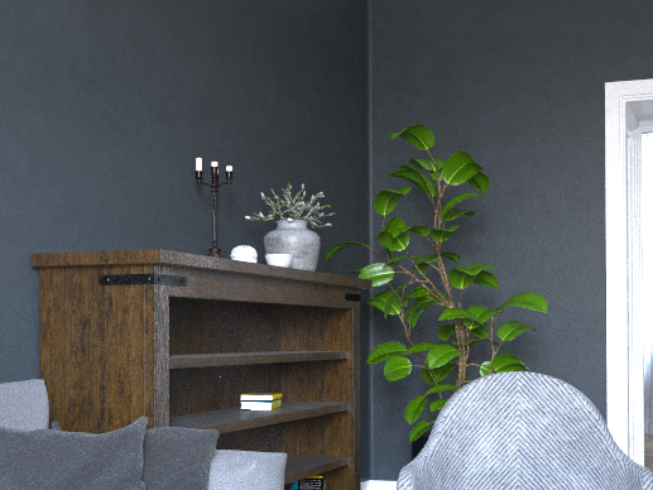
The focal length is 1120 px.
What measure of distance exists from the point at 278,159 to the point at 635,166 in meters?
2.66

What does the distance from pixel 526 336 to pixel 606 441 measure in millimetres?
3278

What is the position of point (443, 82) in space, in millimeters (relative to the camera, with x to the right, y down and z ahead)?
(671, -920, 6439)

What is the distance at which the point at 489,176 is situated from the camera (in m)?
6.30

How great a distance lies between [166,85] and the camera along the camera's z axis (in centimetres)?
436

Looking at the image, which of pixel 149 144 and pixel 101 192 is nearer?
pixel 101 192

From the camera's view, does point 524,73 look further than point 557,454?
Yes

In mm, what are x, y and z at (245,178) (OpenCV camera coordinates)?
(-355, -289, 4991)

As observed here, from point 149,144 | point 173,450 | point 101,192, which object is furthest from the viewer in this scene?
point 149,144

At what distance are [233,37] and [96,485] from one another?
2.77 metres

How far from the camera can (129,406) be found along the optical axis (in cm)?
337

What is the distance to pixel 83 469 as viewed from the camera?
2.56 meters

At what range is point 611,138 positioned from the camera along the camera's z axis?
6.03 meters

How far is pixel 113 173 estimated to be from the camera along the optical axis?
397cm

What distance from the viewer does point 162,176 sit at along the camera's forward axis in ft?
14.1

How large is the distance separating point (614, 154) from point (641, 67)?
1.60 feet

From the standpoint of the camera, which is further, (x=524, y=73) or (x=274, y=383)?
(x=524, y=73)

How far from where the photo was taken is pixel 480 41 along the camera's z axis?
20.9 feet

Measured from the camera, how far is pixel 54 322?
3483 millimetres

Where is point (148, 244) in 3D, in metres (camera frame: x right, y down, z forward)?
(-0.66, 0.00, 4.18)

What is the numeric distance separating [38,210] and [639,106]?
403cm

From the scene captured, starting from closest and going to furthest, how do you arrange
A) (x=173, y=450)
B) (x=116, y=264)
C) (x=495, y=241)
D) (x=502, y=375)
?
1. (x=173, y=450)
2. (x=502, y=375)
3. (x=116, y=264)
4. (x=495, y=241)

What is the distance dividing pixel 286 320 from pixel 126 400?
72.6 inches
